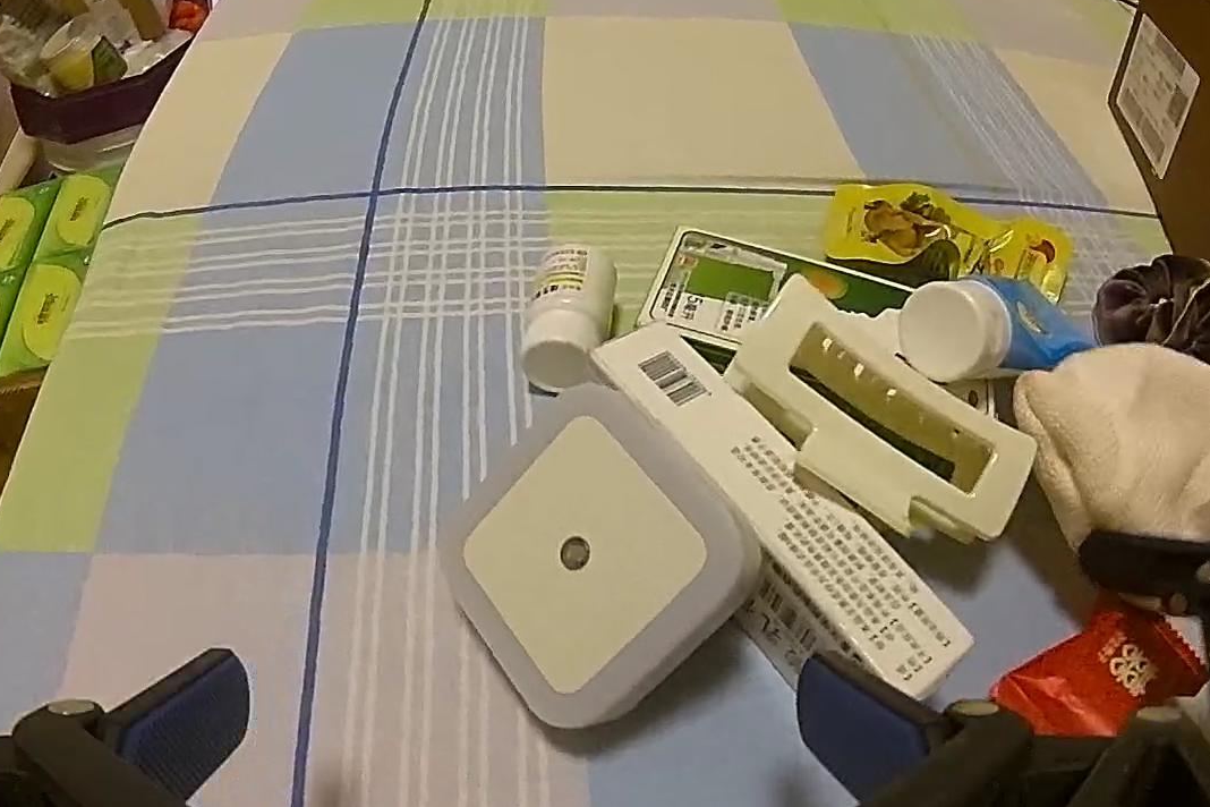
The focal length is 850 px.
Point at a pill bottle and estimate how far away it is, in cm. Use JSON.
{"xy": [571, 309], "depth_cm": 26.1}
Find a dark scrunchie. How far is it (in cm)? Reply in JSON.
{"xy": [1169, 304], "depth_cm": 25.8}
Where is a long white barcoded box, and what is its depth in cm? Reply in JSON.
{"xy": [841, 558], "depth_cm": 18.9}
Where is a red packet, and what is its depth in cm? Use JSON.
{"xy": [1102, 672], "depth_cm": 18.2}
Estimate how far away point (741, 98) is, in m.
0.388
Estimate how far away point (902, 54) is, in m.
0.428
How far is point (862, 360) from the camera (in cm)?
20.6
